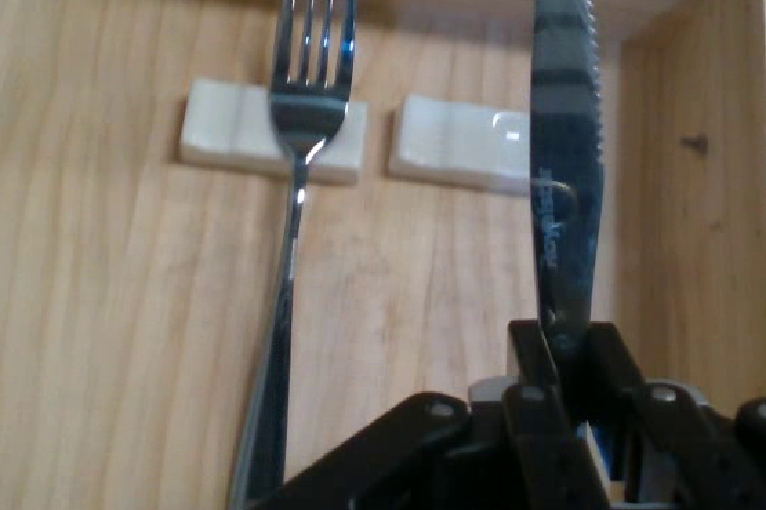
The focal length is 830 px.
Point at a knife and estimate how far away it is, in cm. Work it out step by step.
Location: (566, 82)
Endpoints: (530, 134), (601, 134)
Size in the image = 601 - 530 = 71 px
Actual size: about 1.5 cm
Depth = focal length * actual size / size in the image = 830 * 1.5 / 71 = 17.5 cm
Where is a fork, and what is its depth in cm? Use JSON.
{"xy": [308, 102], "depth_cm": 33.6}
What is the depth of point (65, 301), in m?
0.323
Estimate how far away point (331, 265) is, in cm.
34.3
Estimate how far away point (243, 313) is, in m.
0.330
